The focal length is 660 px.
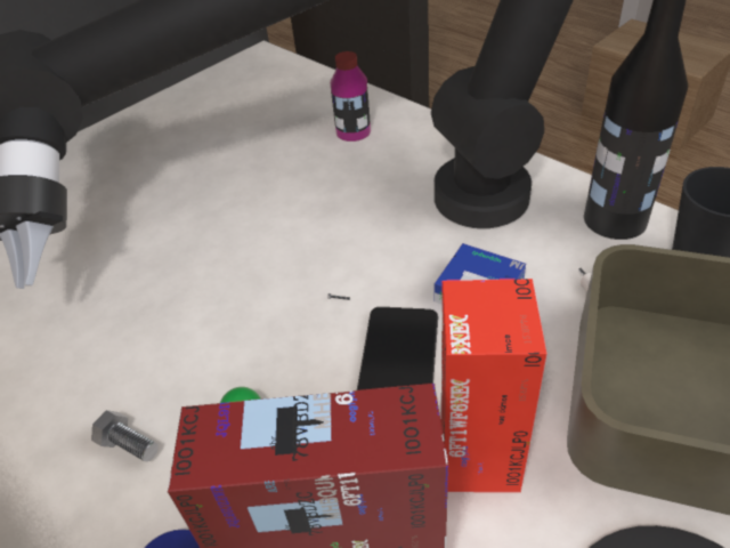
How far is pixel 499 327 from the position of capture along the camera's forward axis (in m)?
0.461

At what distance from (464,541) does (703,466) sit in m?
0.198

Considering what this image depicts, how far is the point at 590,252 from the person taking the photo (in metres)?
0.783

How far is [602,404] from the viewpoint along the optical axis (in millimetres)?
632

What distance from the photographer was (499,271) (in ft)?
2.396

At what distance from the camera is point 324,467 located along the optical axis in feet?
1.288

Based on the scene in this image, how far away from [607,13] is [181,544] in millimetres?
2664

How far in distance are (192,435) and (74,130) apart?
1.458 feet

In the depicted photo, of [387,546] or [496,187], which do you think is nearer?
[387,546]

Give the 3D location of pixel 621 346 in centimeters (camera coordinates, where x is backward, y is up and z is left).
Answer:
(-67.9, -7.4, -26.2)

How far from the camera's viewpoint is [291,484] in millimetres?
392

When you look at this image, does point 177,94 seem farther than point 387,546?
Yes

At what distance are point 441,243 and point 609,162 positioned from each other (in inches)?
8.35

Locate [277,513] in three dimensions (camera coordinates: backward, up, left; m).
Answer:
(-0.416, -0.150, 0.055)

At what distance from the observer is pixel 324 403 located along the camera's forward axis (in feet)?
1.394

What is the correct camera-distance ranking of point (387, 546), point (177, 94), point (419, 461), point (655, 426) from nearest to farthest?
point (419, 461) < point (387, 546) < point (655, 426) < point (177, 94)

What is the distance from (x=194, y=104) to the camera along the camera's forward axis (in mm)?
1102
